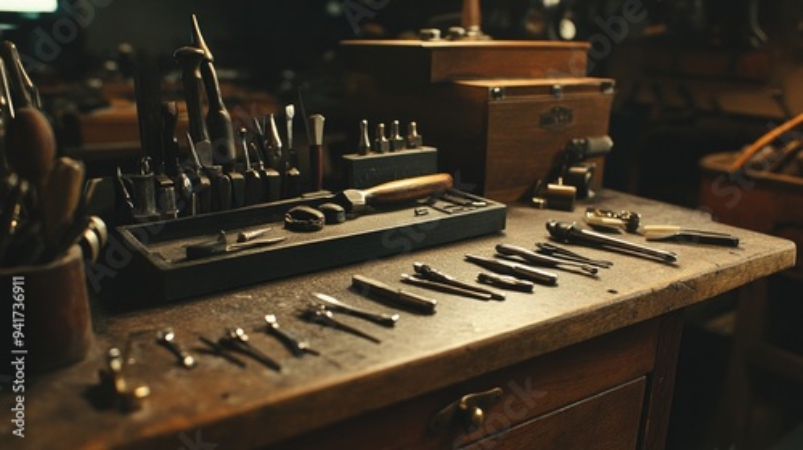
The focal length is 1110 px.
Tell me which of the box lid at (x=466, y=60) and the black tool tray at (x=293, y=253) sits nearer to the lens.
black tool tray
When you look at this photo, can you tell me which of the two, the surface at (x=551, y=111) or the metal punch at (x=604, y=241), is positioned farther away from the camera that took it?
surface at (x=551, y=111)
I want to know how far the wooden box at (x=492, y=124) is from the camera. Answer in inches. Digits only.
52.7
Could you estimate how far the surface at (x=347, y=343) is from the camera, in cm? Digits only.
96.2
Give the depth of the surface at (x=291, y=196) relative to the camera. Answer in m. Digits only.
1.186
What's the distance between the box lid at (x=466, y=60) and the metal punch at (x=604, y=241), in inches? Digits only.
12.5
